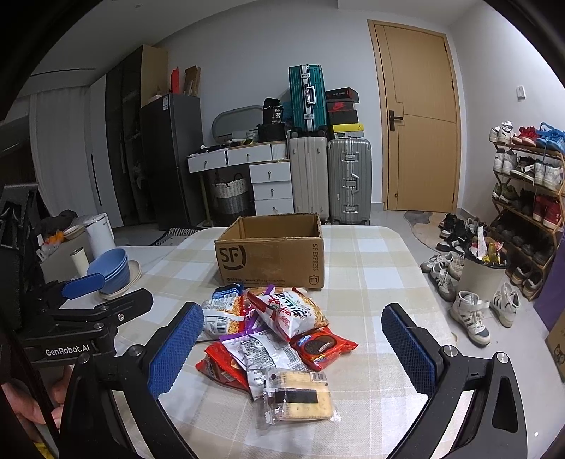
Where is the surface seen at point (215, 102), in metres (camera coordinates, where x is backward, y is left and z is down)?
(-2.005, 0.890, -1.640)

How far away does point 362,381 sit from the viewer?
242mm

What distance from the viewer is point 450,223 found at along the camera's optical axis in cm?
165.4

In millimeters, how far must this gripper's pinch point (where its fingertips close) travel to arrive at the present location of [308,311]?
172

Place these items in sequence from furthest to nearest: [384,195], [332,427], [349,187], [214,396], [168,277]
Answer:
[384,195] > [349,187] > [168,277] > [214,396] > [332,427]

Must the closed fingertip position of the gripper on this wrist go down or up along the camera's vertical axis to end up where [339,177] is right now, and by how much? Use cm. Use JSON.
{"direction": "up", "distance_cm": 59.8}

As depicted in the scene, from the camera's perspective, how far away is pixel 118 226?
2518 millimetres

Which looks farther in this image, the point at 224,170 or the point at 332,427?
the point at 224,170

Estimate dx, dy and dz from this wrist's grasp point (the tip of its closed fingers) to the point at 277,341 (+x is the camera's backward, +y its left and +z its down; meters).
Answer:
(-0.139, 0.021, 0.094)

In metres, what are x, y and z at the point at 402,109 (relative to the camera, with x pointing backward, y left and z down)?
(-1.759, -1.172, -1.426)

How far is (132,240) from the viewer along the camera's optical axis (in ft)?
6.729

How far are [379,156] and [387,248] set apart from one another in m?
1.890

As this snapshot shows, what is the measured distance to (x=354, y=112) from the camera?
5.256 ft

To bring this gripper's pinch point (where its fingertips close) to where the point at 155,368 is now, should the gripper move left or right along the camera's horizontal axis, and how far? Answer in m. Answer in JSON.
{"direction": "left", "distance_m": 0.054}

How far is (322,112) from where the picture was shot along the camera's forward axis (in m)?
1.591

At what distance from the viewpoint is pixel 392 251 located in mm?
543

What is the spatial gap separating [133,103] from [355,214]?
289.8 centimetres

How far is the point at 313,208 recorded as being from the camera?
1.914 metres

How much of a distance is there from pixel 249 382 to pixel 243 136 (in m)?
2.267

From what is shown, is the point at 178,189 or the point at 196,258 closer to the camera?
the point at 196,258

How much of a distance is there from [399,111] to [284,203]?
1599 mm

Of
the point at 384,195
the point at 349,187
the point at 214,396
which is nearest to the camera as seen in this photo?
the point at 214,396

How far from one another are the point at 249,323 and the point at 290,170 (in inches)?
65.80

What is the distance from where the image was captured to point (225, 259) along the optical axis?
0.415 metres

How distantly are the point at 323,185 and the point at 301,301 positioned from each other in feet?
5.329

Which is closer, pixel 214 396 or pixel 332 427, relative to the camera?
pixel 332 427

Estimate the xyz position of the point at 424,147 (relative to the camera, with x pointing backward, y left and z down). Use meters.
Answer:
(-1.892, -1.458, -1.067)
